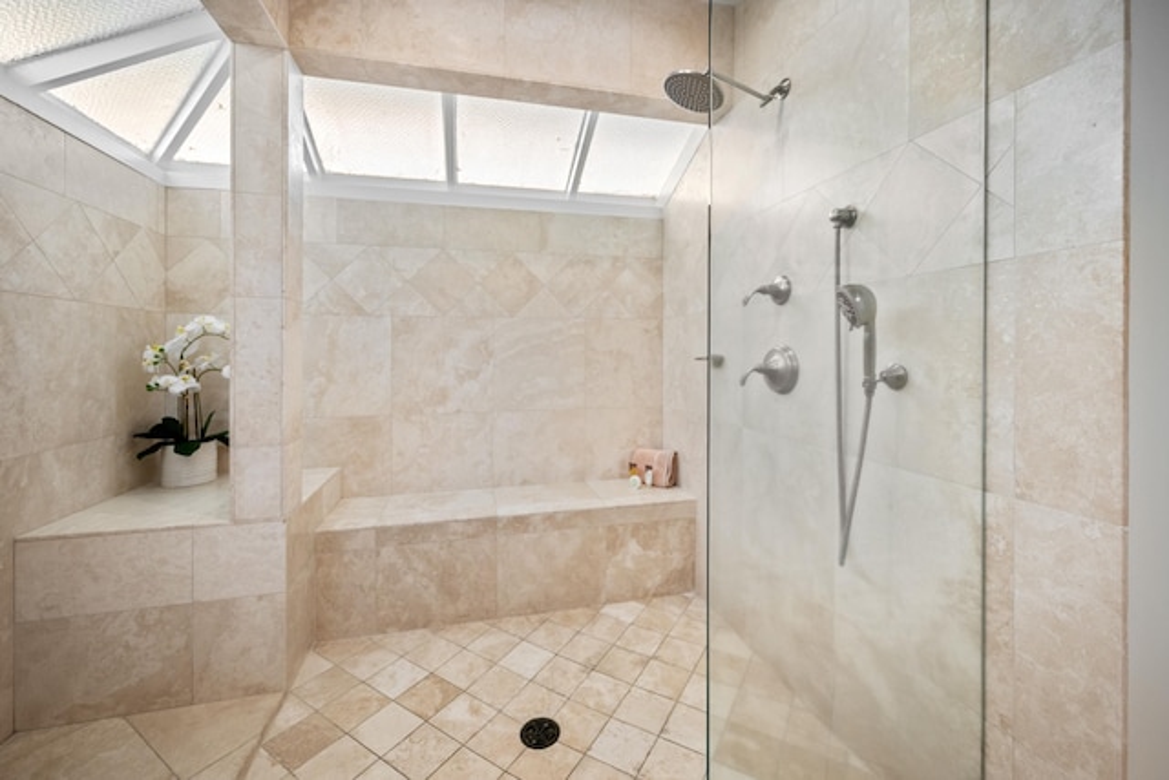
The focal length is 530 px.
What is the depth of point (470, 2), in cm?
170.9
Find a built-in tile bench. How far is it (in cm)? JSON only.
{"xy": [499, 554], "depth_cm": 204.1}
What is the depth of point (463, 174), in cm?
232.9
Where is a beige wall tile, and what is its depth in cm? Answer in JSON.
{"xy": [1065, 384], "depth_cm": 93.5}
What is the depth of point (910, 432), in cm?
110.7
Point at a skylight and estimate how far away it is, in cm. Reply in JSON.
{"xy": [488, 148], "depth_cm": 223.3}
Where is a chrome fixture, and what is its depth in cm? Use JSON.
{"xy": [894, 375], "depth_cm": 110.4}
